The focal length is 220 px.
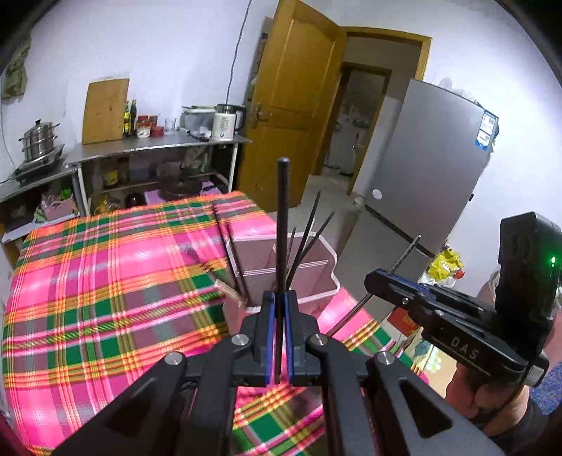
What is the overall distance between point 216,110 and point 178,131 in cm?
38.8

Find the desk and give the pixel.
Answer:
[104,281]

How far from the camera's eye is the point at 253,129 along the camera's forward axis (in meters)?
1.405

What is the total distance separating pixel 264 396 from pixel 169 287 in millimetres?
244

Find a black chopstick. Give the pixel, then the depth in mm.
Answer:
(282,225), 82 mm

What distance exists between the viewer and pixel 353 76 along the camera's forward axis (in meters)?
2.530

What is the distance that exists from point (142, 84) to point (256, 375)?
1692 mm

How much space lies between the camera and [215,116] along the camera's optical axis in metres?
1.144

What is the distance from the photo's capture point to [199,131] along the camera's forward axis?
1278 millimetres

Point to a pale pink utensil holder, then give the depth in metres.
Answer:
(315,281), 0.332 metres

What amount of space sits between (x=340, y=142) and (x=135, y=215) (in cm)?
372.4

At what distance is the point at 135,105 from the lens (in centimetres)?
101.4

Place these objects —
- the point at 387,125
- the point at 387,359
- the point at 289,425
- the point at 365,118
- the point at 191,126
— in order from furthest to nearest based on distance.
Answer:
1. the point at 365,118
2. the point at 387,125
3. the point at 191,126
4. the point at 289,425
5. the point at 387,359

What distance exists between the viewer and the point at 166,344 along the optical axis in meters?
0.269

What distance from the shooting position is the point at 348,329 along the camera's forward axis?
36.1cm

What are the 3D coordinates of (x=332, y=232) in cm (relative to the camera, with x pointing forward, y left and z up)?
(204.2, -53.3, 8.1)

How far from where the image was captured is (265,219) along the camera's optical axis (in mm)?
604

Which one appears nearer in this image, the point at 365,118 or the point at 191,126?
the point at 191,126

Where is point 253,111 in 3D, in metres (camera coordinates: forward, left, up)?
(1.304, 0.165, 0.907)

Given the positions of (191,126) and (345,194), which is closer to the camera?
(191,126)
